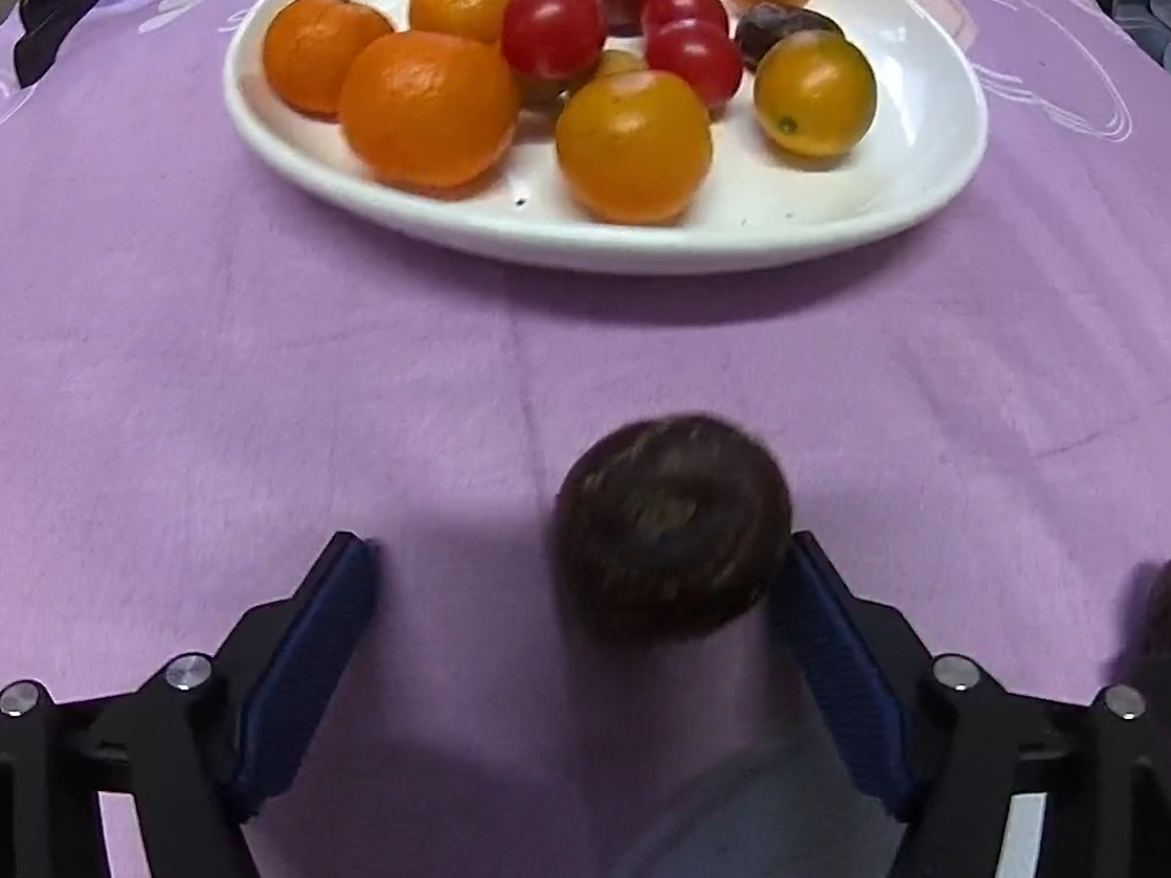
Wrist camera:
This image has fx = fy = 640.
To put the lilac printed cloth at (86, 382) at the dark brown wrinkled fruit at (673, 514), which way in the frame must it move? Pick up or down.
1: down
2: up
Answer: 1
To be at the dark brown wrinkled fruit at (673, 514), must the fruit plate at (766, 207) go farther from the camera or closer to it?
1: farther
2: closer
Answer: 2
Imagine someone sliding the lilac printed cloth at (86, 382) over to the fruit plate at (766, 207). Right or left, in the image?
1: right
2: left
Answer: 1
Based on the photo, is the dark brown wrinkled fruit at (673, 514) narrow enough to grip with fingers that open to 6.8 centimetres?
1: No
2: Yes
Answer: 2
